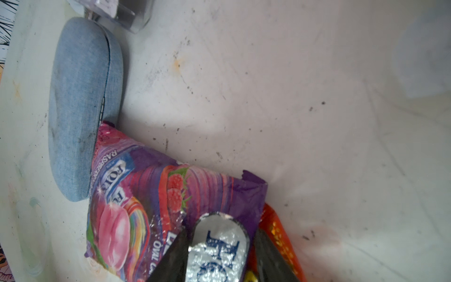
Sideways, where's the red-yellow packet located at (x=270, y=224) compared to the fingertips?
3.0 cm right.
